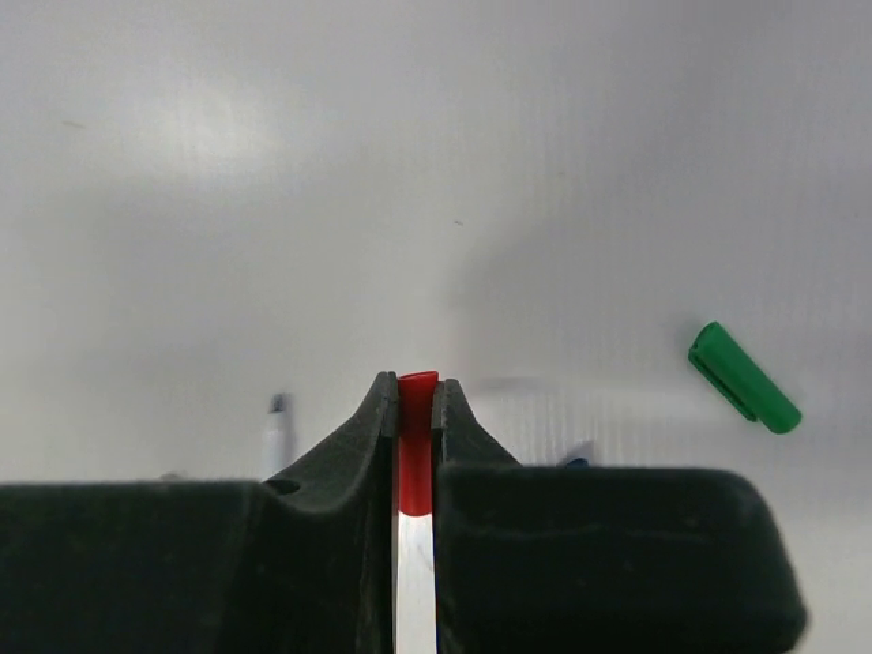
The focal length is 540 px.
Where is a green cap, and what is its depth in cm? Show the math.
Location: (743, 376)
Edge pixels: (697, 334), (786, 432)
Apparent span = √((786 − 697)² + (432 − 334)²) = 132 px
Actual span ≈ 4.2 cm
Distance from the camera = focal length × actual span / apparent span = 540 × 4.2 / 132 = 17.2 cm
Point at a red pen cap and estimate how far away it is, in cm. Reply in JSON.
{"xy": [417, 416], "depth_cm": 14.2}
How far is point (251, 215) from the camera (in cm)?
19.1
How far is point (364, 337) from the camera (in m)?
0.192
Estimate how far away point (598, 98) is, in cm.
16.9
